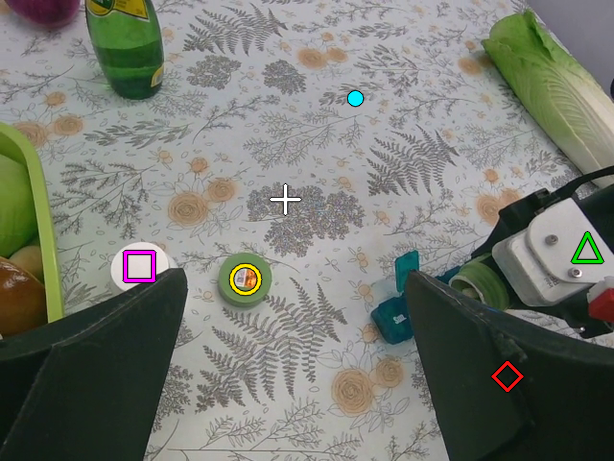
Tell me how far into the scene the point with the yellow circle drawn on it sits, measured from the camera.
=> 0.346 m
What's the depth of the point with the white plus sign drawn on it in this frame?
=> 0.412 m
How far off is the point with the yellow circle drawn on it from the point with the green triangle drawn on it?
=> 0.254 m
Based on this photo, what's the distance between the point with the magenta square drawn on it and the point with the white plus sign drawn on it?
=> 0.188 m
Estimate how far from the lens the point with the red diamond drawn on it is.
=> 0.076 m
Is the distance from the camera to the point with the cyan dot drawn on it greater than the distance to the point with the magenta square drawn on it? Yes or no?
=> yes
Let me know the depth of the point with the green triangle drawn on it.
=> 0.194 m
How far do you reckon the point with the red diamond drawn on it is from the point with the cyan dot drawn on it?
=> 0.477 m
